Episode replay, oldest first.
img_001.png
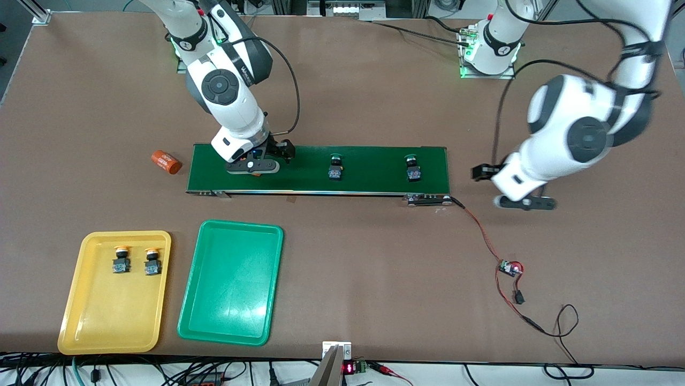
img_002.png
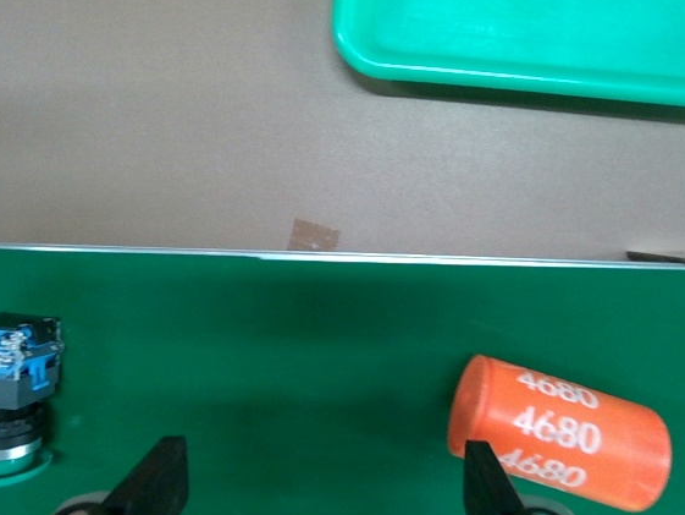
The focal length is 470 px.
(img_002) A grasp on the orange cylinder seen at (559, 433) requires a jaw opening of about 44 mm.
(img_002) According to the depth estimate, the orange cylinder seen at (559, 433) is 187 mm from the camera.
